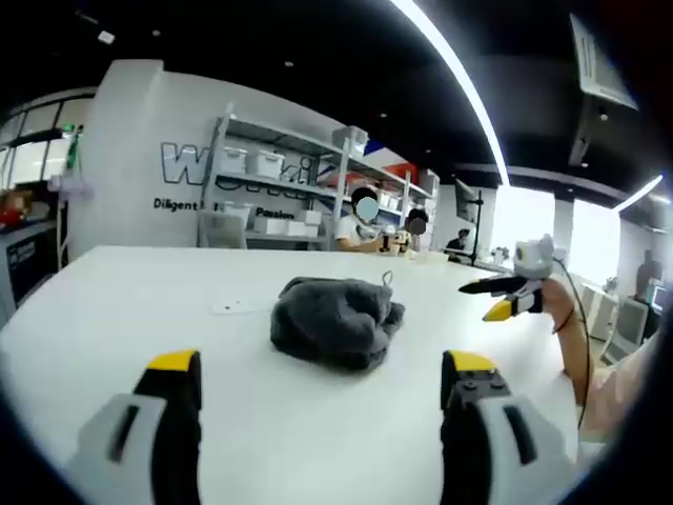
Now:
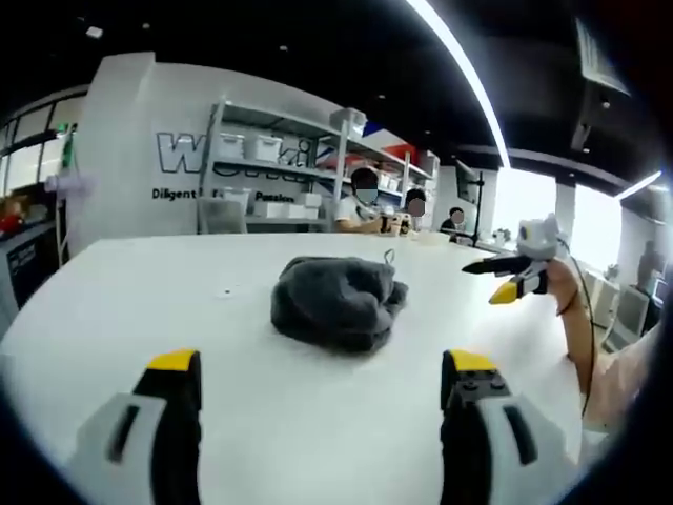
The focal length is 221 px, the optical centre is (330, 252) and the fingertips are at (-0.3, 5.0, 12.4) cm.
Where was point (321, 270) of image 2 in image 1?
[321, 291]
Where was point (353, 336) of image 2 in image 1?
[350, 355]
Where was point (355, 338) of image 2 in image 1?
[352, 357]
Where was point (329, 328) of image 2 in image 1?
[327, 348]
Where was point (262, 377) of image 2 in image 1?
[261, 392]
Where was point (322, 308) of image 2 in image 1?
[321, 329]
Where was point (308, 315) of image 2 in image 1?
[308, 335]
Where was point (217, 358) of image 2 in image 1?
[216, 372]
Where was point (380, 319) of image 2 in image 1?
[376, 339]
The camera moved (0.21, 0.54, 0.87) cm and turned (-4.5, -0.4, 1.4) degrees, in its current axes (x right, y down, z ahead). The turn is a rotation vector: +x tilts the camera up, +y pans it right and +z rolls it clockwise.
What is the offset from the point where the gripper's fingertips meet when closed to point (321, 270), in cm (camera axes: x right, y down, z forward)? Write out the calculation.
Match in image 1: (321, 291)
Lens distortion: small
Without the rotation = (321, 291) rotated by (4.5, 0.4, -1.4) degrees = (323, 273)
Parallax in y = 273 - 270 = 3 px, too small to triangulate
Depth by eye: about 26.3 cm
Right of the camera = (x - centre x) * depth / focal length = (321 - 330) * 26.3 / 221 = -1.1 cm
Down from the camera = (y - centre y) * depth / focal length = (270 - 252) * 26.3 / 221 = 2.1 cm
From the fingertips = (right, down, depth) - fingertips = (-1.1, 2.1, 26.3) - (-0.3, 5.0, 12.4) = (-0.8, -2.9, 13.9) cm
Would closing now pinch that exact spot? no
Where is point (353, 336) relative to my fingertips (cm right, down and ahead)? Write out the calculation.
Match in image 1: (350, 355)
Lens distortion: small
Without the rotation = (350, 355) rotated by (4.5, 0.4, -1.4) degrees = (353, 334)
Parallax in y = 334 - 336 = -2 px, too small to triangulate
Depth by eye: about 25.5 cm
Right of the camera: about 2.9 cm
Down from the camera: about 10.2 cm
From the fingertips = (right, down, depth) - fingertips = (2.9, 10.2, 25.5) - (-0.3, 5.0, 12.4) = (3.2, 5.2, 13.1) cm
Would closing now pinch that exact spot? no
